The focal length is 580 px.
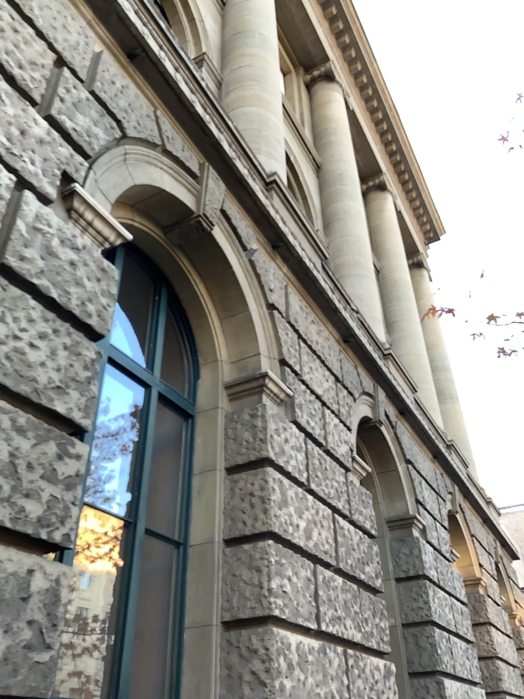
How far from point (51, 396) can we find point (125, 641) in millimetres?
1604

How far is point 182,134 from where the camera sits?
14.5ft

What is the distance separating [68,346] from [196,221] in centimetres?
217

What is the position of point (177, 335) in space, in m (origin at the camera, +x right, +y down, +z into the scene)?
(-0.67, -0.05, 4.67)

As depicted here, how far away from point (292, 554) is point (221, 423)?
3.51ft

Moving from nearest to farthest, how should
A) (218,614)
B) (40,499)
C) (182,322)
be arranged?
1. (40,499)
2. (218,614)
3. (182,322)

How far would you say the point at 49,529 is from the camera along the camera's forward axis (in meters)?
2.23

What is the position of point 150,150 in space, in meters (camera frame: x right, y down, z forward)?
(-0.76, -1.31, 4.00)

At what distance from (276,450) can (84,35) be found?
3077mm

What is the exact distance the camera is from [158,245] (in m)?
4.50

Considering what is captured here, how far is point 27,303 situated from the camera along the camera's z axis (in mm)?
2471

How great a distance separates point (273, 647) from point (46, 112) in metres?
3.37

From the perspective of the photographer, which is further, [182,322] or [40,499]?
[182,322]

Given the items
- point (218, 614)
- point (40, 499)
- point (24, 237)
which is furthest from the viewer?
point (218, 614)

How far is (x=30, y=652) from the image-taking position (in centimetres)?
200

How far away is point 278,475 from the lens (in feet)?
14.2

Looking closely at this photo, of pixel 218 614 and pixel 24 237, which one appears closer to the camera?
pixel 24 237

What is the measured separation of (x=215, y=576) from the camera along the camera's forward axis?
3.80m

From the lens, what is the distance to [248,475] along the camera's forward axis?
161 inches

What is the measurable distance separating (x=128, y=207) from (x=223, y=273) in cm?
99

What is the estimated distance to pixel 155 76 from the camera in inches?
164

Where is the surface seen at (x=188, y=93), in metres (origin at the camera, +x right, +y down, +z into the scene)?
(-0.56, -1.91, 4.49)
